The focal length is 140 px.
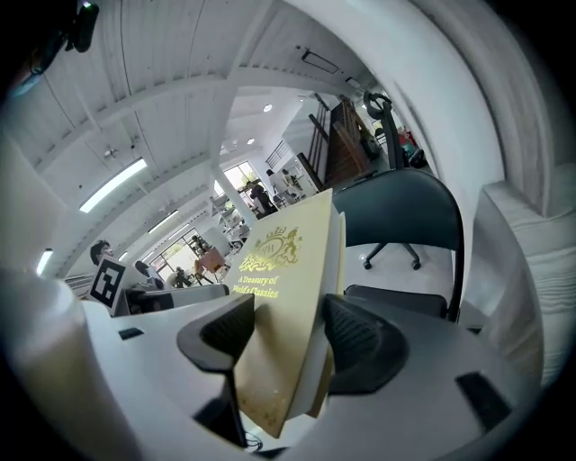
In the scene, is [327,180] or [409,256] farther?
[327,180]

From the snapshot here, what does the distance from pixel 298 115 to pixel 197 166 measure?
11.895ft

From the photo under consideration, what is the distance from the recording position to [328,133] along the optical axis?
14.611ft

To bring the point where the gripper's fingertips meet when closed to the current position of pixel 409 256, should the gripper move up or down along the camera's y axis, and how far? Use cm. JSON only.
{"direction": "down", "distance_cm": 14.0}

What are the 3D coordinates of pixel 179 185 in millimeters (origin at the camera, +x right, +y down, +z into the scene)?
(-3022, -1203, 3061)

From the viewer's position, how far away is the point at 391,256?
2.972 feet

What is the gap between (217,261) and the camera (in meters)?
3.601

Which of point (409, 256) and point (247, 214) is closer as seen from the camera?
point (409, 256)

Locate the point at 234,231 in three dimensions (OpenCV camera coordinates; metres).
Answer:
(-1.602, 0.070, 3.820)

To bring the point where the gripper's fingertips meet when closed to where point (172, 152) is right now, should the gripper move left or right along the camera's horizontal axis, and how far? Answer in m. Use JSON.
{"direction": "left", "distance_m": 2.236}

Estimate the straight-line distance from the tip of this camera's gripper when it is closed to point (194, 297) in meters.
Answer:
0.086

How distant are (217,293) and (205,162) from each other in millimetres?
3846

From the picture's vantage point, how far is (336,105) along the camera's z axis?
461.8 centimetres

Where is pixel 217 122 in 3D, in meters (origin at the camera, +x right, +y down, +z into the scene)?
(-1.322, -1.983, 1.946)

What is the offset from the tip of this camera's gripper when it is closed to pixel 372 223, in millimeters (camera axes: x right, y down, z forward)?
(232, -69, 229)

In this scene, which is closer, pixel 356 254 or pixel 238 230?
pixel 356 254

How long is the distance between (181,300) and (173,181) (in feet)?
12.510

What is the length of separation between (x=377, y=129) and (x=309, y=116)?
99.99 inches

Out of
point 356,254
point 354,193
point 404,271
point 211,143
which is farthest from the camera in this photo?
point 211,143

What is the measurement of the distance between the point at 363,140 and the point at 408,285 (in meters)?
4.037

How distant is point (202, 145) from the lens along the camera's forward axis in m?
2.432

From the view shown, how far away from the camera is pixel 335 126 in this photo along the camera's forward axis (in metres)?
2.415

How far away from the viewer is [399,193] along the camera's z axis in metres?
0.256

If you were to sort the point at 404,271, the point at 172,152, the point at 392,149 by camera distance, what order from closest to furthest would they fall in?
the point at 392,149 < the point at 404,271 < the point at 172,152

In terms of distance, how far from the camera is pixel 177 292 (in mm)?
101

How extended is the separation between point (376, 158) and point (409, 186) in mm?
4138

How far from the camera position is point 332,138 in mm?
4184
